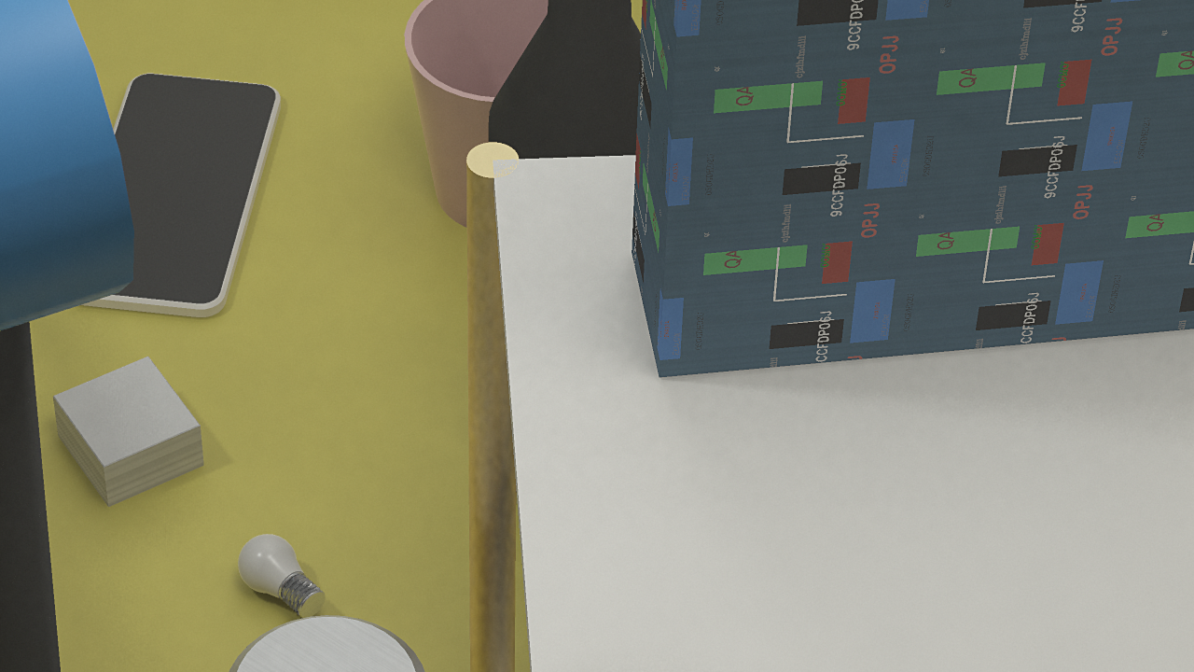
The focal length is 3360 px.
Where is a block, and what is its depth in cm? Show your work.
Position in the image: (129, 431)
Opposite edges: (104, 374), (153, 486)
Size in the image = √((153 - 104)² + (486 - 374)²) = 122 px
Actual size ≈ 5.3 cm
Depth = focal length × actual size / size in the image = 3360 × 5.3 / 122 = 146.0 cm
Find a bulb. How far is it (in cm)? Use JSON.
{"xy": [279, 574], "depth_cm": 135.7}
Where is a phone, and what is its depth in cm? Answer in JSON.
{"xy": [189, 187], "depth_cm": 153.0}
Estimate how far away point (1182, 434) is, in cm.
103.6
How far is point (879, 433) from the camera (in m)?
1.03
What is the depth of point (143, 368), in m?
1.43
